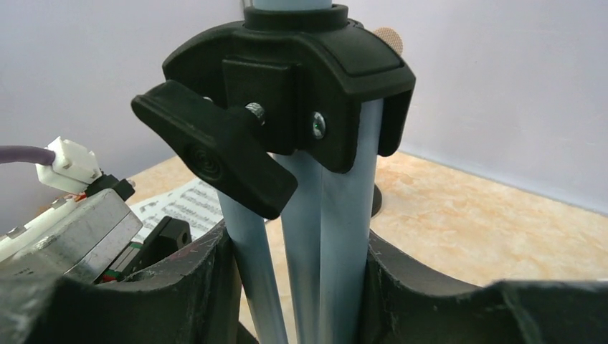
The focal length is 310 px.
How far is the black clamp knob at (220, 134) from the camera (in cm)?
7.0
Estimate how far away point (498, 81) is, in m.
0.495
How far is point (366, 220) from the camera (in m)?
0.083
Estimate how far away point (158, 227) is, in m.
0.200
